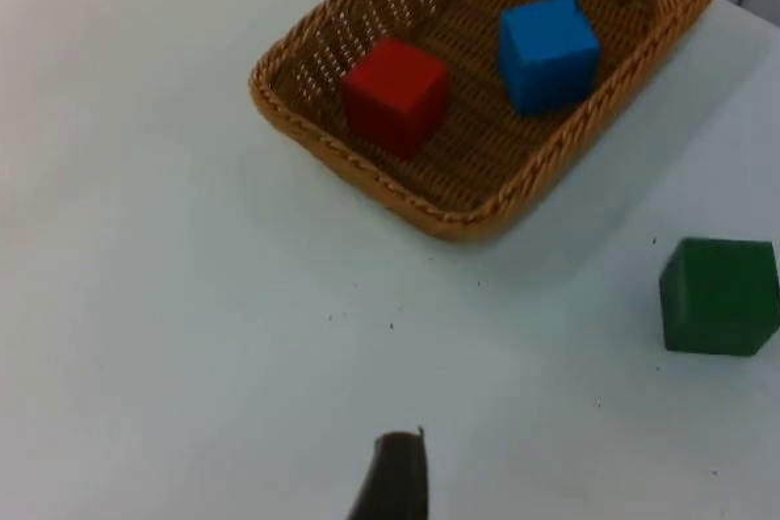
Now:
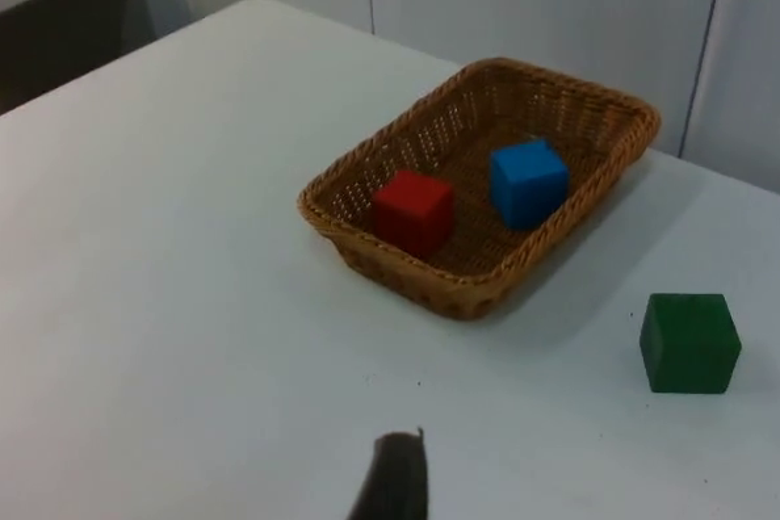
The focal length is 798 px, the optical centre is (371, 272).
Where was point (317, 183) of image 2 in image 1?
[274, 55]
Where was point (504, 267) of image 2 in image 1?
[503, 198]
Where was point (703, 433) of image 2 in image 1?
[720, 409]
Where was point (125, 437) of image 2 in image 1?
[49, 383]
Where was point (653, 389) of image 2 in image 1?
[668, 347]
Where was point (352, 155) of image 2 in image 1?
[322, 11]
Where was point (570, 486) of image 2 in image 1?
[557, 472]
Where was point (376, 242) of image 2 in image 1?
[344, 152]
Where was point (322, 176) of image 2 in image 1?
[281, 45]
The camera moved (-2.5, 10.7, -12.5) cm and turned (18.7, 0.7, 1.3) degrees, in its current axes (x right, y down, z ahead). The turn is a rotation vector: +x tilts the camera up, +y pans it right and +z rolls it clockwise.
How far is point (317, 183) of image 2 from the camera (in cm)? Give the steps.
Match in image 1: (274, 55)
Lens distortion: small
Without the rotation = (274, 55) rotated by (-18.7, -0.7, -1.3) degrees = (266, 323)
Shift in y = 323 - 183 = 140 px
Pixels from centre = 323 - 272 = 51 px
Depth = (focal length * move down - pixels from centre * move ahead) / shift = (798 * 10.7 - 51 * (-12.5)) / 140 = (8538.6 - (-637.5)) / 140 = 9176.1 / 140 = 65.5 cm
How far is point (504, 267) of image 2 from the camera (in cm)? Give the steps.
Match in image 1: (503, 198)
Lens distortion: small
Without the rotation = (503, 198) rotated by (-18.7, -0.7, -1.3) degrees = (497, 459)
Shift in y = 459 - 267 = 192 px
Pixels from centre = 459 - 272 = 187 px
Depth = (focal length * move down - pixels from centre * move ahead) / shift = (798 * 10.7 - 187 * (-12.5)) / 192 = (8538.6 - (-2337.5)) / 192 = 10876.1 / 192 = 56.6 cm
